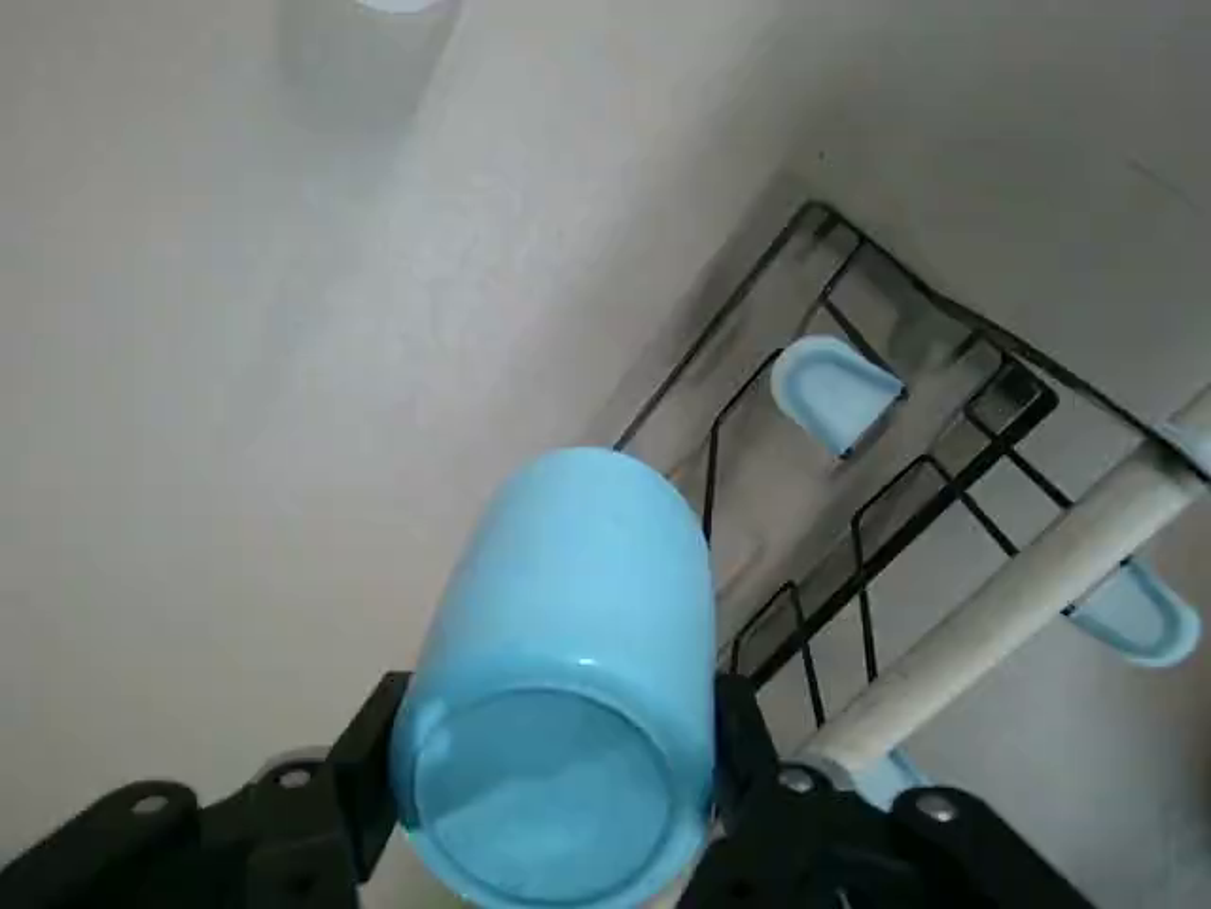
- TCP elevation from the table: 184mm
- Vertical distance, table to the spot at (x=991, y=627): 170mm
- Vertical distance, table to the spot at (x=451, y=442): 0mm
